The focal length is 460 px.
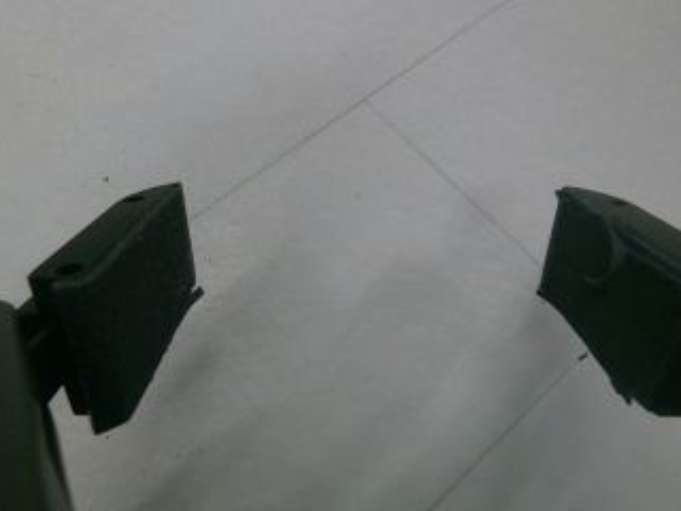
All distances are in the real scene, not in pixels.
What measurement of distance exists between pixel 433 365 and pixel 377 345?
1.4 cm

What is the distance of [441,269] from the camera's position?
120 millimetres

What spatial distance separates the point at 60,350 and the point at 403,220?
85 mm

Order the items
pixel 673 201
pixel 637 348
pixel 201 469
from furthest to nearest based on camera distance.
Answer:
pixel 673 201 → pixel 201 469 → pixel 637 348

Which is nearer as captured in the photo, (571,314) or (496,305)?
(571,314)

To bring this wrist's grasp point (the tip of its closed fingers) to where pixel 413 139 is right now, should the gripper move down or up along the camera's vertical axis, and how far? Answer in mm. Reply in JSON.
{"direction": "up", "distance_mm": 29}

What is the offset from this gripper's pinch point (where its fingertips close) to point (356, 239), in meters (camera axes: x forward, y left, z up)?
(0.016, 0.000, 0.000)

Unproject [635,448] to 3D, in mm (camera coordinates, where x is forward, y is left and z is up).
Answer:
(104, -67, -44)

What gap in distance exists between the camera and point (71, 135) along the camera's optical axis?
0.449ft

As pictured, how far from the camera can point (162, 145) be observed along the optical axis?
0.135m

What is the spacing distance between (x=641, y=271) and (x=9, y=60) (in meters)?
0.184

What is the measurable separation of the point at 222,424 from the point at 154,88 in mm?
103

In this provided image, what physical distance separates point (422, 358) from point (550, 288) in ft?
0.110

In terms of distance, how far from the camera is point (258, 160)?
0.437ft

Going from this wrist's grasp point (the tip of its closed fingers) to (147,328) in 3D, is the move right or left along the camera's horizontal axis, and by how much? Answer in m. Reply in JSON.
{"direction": "left", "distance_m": 0.039}

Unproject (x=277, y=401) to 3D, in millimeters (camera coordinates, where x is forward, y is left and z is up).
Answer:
(109, 15, -34)

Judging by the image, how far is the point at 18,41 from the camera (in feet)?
0.494

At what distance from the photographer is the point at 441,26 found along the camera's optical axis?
0.494 ft

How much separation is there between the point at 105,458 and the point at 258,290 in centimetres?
5.2

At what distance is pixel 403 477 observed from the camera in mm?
103

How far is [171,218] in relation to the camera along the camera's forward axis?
0.298ft

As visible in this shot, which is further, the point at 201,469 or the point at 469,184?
the point at 469,184

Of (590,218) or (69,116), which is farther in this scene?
(69,116)

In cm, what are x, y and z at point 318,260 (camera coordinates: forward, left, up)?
(12.2, 0.6, -0.1)

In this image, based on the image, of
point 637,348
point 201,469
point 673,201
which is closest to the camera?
point 637,348

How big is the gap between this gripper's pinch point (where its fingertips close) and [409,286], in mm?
22

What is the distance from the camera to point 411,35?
0.490 ft
